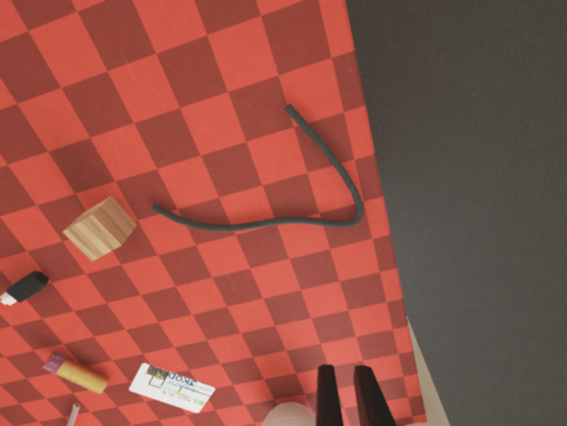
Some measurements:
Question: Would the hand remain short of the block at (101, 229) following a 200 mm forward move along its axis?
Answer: no

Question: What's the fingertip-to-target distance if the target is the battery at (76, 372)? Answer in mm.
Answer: 372

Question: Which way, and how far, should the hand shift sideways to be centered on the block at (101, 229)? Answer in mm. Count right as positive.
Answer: -157

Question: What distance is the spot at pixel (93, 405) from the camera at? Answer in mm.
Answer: 417

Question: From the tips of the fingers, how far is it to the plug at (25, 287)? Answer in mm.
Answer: 327

